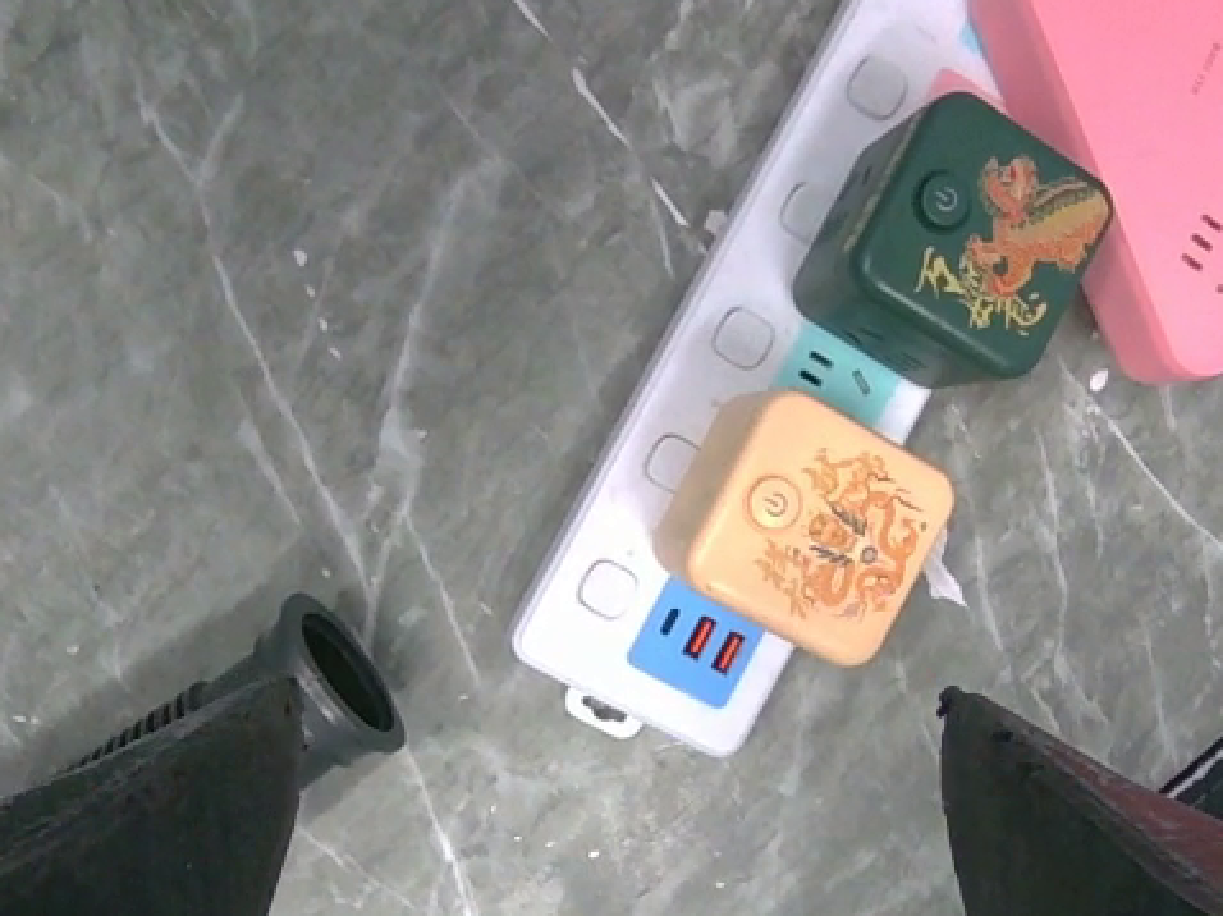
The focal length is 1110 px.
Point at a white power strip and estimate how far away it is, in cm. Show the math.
Position in the image: (894, 44)
Edges: (690, 293), (918, 414)
Span in the image = √((918 - 690)² + (414 - 293)²) = 258 px
True span ≈ 7.8 cm
Distance = focal length · true span / span in the image = 1110 · 7.8 / 258 = 33.6 cm
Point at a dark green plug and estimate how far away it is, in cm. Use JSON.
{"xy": [940, 275], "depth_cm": 27.2}
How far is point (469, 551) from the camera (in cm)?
35.0
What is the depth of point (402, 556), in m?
0.347
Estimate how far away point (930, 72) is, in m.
0.326
